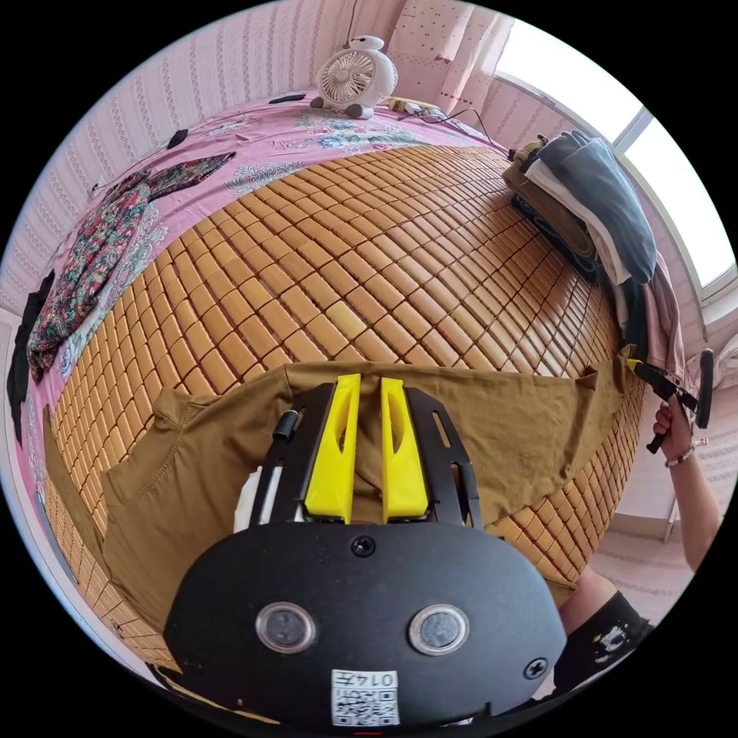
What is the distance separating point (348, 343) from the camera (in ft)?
0.583

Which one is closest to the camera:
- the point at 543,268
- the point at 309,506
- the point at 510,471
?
the point at 309,506

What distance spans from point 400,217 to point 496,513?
0.340 m

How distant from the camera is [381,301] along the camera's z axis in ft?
0.625

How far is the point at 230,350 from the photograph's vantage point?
161 mm

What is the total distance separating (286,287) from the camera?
0.590 ft

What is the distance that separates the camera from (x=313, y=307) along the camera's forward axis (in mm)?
180

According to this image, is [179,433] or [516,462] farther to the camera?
[516,462]

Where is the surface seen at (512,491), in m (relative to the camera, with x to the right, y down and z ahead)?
(0.138, 0.111, 0.167)

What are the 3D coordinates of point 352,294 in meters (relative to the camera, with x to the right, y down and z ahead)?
(-0.017, -0.075, 0.188)

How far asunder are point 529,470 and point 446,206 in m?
0.348

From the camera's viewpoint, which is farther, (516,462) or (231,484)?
(516,462)

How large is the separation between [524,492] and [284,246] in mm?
353

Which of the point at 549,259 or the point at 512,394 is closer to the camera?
the point at 512,394

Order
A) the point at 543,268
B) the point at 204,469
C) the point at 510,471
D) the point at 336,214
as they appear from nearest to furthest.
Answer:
1. the point at 204,469
2. the point at 510,471
3. the point at 336,214
4. the point at 543,268

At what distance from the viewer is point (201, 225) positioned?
0.601 ft

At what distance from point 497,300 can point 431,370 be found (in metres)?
0.129

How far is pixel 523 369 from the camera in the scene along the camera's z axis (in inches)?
7.87

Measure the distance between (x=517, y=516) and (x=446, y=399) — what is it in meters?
0.151

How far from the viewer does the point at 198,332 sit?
0.159m

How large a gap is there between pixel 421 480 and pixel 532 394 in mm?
196

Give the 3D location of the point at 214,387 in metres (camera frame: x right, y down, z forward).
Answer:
(-0.130, 0.008, 0.153)

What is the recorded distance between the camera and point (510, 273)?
22.9cm
